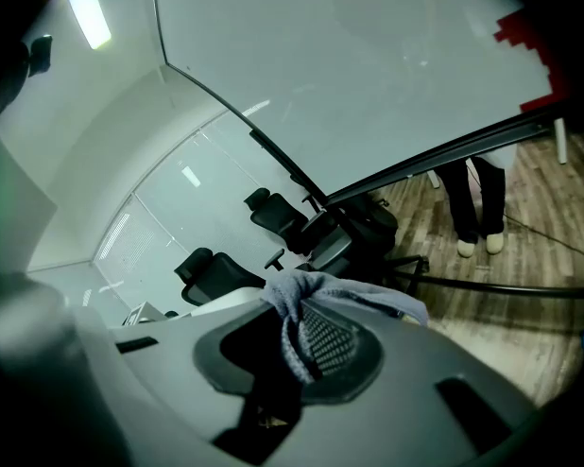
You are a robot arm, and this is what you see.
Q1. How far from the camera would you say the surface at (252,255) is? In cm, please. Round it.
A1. 142 cm

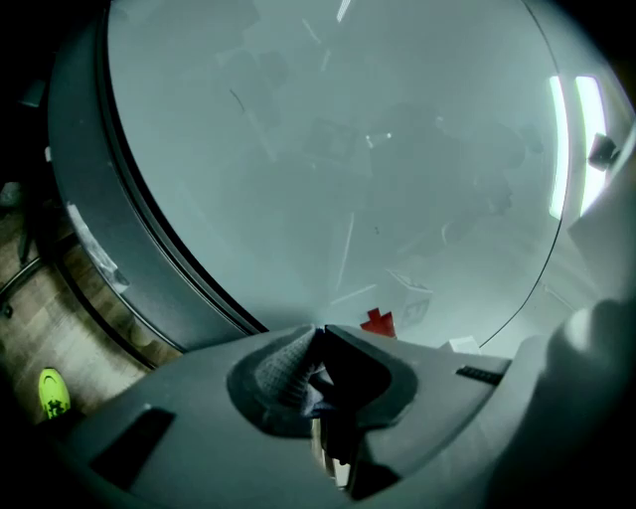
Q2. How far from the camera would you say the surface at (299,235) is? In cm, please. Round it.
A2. 12 cm

